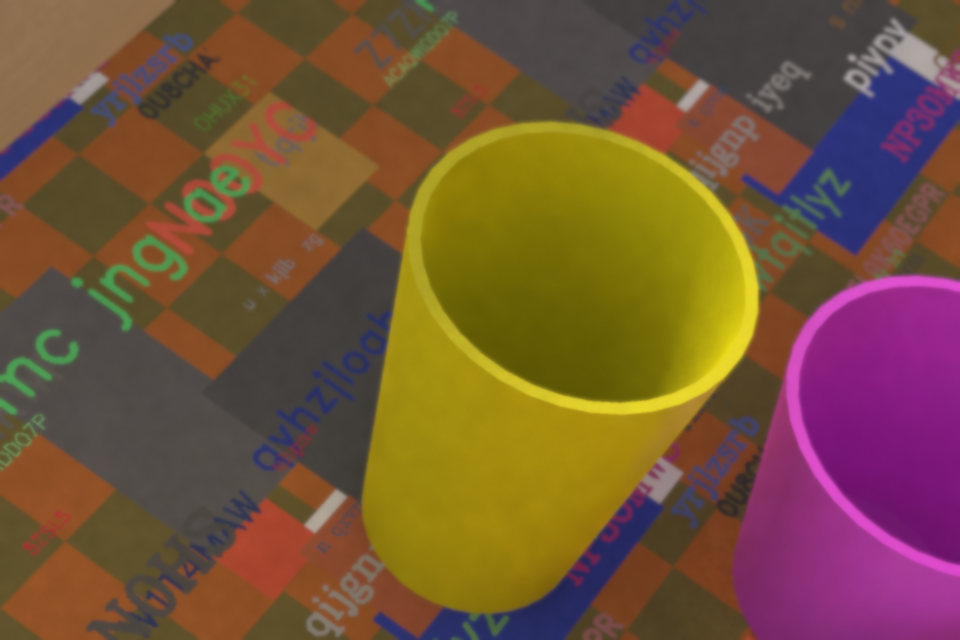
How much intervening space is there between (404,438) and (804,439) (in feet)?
0.303

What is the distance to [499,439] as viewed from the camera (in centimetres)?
56.6

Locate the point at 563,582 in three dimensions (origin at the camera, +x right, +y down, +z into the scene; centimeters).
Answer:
(2.1, 6.6, 65.2)

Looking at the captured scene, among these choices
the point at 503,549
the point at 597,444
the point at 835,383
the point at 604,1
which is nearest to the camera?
the point at 597,444

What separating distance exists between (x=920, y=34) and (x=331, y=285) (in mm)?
225

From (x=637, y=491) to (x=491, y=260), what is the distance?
8.8 cm

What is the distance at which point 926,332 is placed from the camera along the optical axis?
644mm

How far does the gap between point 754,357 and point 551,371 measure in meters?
0.084

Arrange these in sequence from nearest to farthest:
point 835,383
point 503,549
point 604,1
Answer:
1. point 503,549
2. point 835,383
3. point 604,1

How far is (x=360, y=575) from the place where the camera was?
25.14 inches

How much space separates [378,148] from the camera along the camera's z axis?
722 millimetres

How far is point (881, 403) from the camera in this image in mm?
661

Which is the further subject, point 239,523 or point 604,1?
point 604,1

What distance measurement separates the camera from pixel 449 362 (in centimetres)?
55.7

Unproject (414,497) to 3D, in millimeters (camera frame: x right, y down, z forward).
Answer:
(-15, 42, 607)

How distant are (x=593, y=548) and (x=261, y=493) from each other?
0.283 feet

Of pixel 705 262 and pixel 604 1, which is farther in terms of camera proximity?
pixel 604 1

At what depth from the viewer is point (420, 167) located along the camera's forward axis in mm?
721

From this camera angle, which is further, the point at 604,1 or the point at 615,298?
the point at 604,1

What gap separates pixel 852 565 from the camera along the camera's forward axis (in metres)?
0.598

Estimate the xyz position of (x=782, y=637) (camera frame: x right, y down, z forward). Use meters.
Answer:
(0.076, 0.079, 0.645)

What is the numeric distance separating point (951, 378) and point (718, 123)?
0.453 feet

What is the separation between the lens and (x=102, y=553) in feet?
2.050
